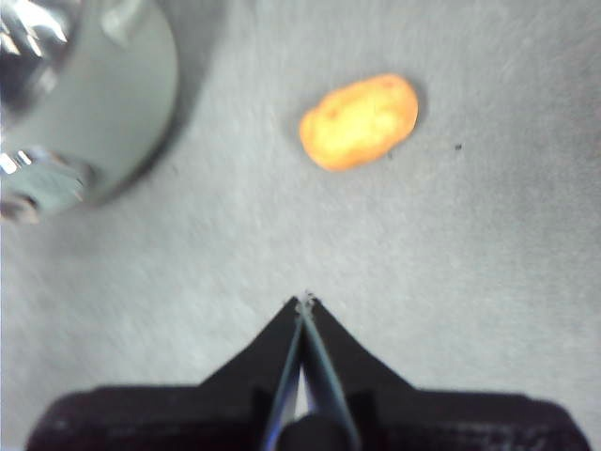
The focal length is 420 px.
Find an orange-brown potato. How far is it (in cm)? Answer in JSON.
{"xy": [363, 117], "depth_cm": 30.8}
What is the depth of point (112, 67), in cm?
31.2
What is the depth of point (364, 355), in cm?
9.3
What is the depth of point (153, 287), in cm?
37.9
